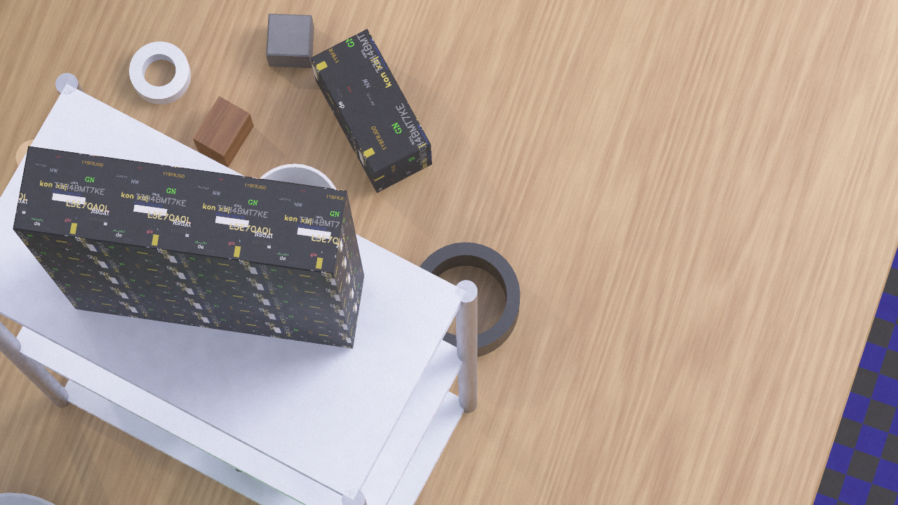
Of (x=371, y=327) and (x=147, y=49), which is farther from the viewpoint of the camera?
(x=147, y=49)

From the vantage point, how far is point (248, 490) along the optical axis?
2393 millimetres

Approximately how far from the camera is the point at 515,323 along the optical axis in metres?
2.43

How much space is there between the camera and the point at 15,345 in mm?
2138

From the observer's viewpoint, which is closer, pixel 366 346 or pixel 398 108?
pixel 366 346

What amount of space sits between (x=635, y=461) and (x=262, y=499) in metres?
0.34

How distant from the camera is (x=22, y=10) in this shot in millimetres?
2508

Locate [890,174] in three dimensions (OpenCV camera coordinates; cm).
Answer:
(41.6, -7.3, 246.5)

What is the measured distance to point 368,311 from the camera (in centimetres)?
190.0

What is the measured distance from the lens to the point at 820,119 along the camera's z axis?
2.48 meters

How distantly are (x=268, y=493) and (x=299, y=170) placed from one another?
0.30m

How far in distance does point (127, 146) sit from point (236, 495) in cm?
56.8

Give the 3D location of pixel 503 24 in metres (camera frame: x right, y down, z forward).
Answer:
(0.052, -0.217, 2.500)

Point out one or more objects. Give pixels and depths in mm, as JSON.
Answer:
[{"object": "block", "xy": [290, 41], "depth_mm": 2456}]

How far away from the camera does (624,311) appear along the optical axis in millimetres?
2440

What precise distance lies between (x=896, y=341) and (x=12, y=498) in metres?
1.18

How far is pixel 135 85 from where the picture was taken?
97.28 inches

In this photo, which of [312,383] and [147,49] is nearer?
[312,383]
